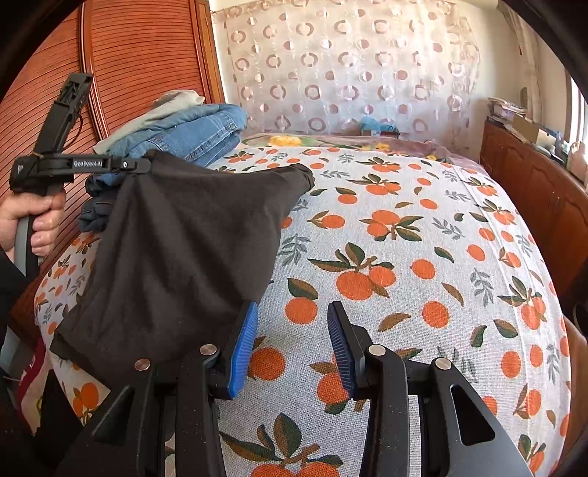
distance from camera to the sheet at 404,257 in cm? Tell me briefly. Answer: About 17.0 cm from the camera.
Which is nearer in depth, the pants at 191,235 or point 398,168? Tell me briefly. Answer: It's the pants at 191,235.
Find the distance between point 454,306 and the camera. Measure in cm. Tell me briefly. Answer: 12.9 cm from the camera.
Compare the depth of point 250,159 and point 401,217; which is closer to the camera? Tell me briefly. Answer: That would be point 401,217.
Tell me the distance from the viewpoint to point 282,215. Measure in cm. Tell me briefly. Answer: The depth is 18.9 cm.
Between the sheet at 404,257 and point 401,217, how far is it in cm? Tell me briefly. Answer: About 5.8 cm apart.
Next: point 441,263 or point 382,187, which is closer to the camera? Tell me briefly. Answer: Point 441,263 is closer.
